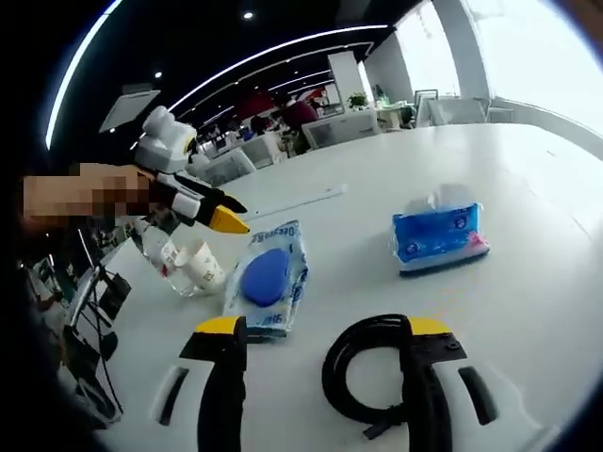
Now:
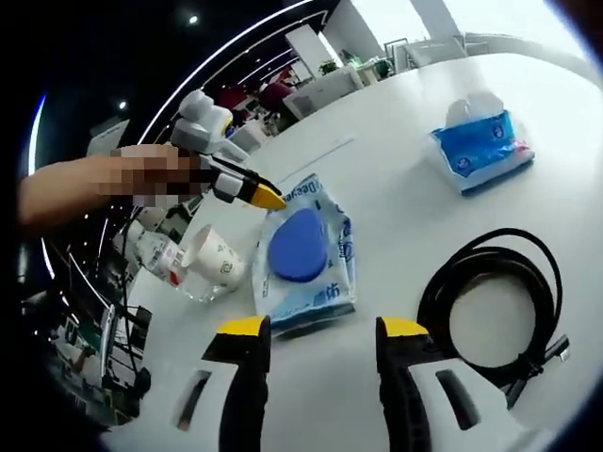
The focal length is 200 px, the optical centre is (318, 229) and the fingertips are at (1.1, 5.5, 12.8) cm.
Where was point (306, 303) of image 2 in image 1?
[257, 322]
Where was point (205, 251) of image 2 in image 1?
[196, 259]
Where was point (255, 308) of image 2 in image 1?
[222, 314]
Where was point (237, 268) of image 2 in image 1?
[217, 279]
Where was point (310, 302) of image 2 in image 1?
[260, 322]
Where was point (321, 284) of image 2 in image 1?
[271, 312]
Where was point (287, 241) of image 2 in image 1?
[258, 271]
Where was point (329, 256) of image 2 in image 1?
[284, 293]
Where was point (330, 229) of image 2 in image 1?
[292, 272]
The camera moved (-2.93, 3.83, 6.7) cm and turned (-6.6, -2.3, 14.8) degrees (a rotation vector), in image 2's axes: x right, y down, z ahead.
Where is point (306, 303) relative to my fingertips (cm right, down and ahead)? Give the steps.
In image 1: (257, 322)
Lens distortion: too large to triangulate
Depth by eye: about 18.5 cm
Right of the camera: about -1.2 cm
Down from the camera: about 7.3 cm
From the fingertips = (right, down, depth) - fingertips = (-1.2, 7.3, 18.5) - (1.1, 5.5, 12.8) = (-2.3, 1.8, 5.7) cm
Would the fingertips close on that exact spot? no
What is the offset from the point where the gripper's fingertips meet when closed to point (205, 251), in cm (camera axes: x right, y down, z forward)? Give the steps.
In image 1: (196, 259)
Lens distortion: too large to triangulate
Depth by eye: about 22.9 cm
Right of the camera: about -14.6 cm
Down from the camera: about 2.9 cm
From the fingertips = (right, down, depth) - fingertips = (-14.6, 2.9, 22.9) - (1.1, 5.5, 12.8) = (-15.7, -2.6, 10.1) cm
Would the fingertips close on that exact spot? no
